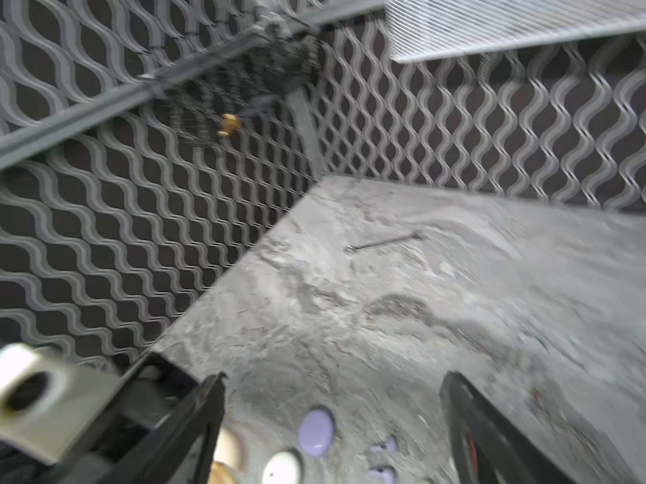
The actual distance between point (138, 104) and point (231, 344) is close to forty-seven centimetres.
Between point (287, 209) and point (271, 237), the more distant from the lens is point (287, 209).
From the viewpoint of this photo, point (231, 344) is fifty-three centimetres away.
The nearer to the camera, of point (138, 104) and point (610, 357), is point (610, 357).
